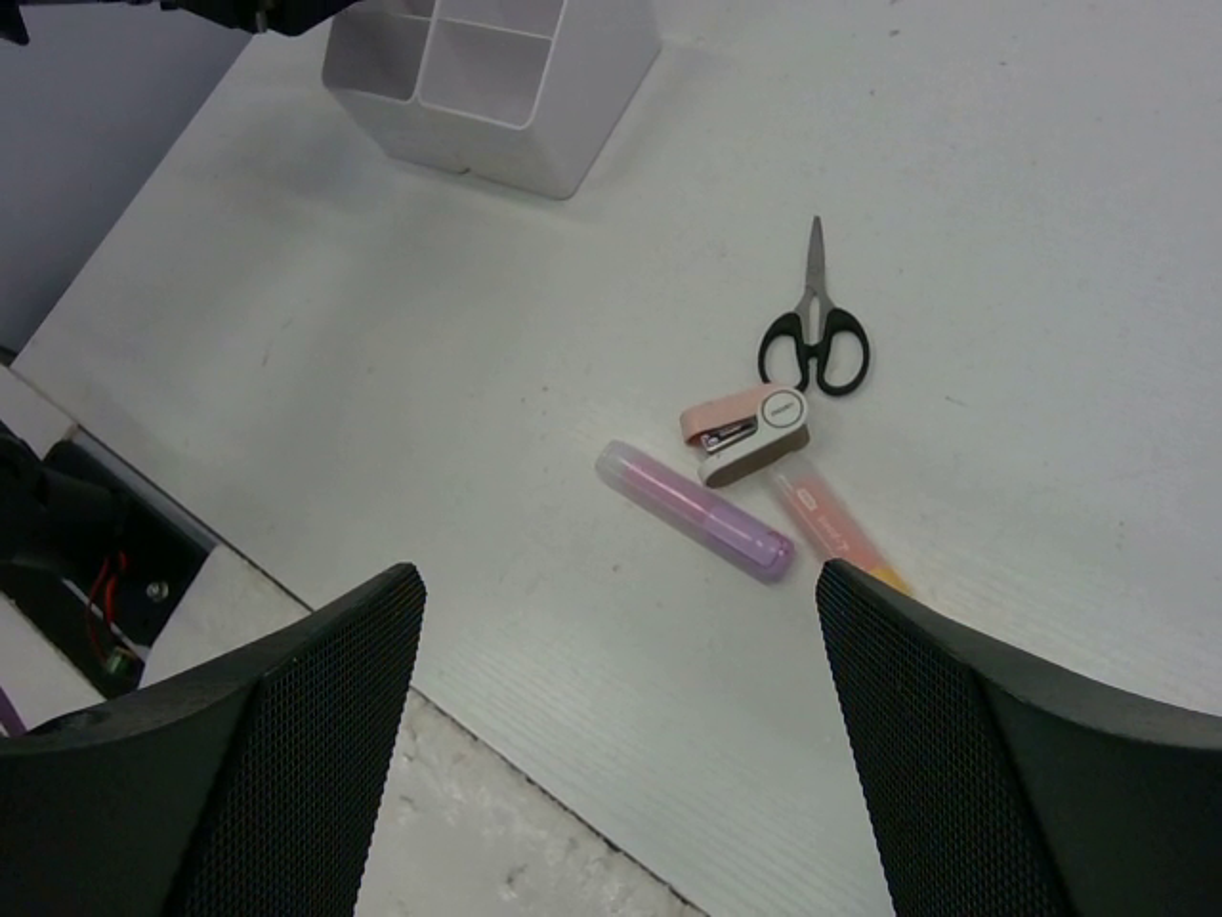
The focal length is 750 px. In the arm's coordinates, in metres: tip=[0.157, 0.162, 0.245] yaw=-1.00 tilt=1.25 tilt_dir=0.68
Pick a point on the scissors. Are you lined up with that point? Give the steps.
Scissors: pixel (791, 325)
Going straight down, the gripper lands at: (786, 671)
Error right in the image ≈ 0.017 m
Error up in the image ≈ 0.184 m
Image right, in the arm's axes = (cos(yaw), sin(yaw)) = (cos(-1.00), sin(-1.00)) = (0.540, -0.841)
Image up, in the arm's axes = (-sin(yaw), cos(yaw)) = (0.841, 0.540)
Move = error right × image right + error up × image up = 0.017 × (0.540, -0.841) + 0.184 × (0.841, 0.540) = (0.164, 0.085) m
New position = tip + move = (0.157, 0.162) + (0.164, 0.085) = (0.321, 0.247) m
Distance to move = √(0.164² + 0.085²) = 0.185 m
Lined up (within 0.02 m)? 0.185 ≥ 0.02, so no
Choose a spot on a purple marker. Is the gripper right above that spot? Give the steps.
Purple marker: pixel (732, 533)
Going straight down, the gripper lands at: (786, 671)
Error right in the image ≈ -0.019 m
Error up in the image ≈ 0.066 m
Image right, in the arm's axes = (cos(yaw), sin(yaw)) = (cos(-1.00), sin(-1.00)) = (0.540, -0.841)
Image up, in the arm's axes = (-sin(yaw), cos(yaw)) = (0.841, 0.540)
Move = error right × image right + error up × image up = -0.019 × (0.540, -0.841) + 0.066 × (0.841, 0.540) = (0.045, 0.052) m
New position = tip + move = (0.157, 0.162) + (0.045, 0.052) = (0.202, 0.214) m
Distance to move = √(0.045² + 0.052²) = 0.069 m
Lined up (within 0.02 m)? 0.069 ≥ 0.02, so no
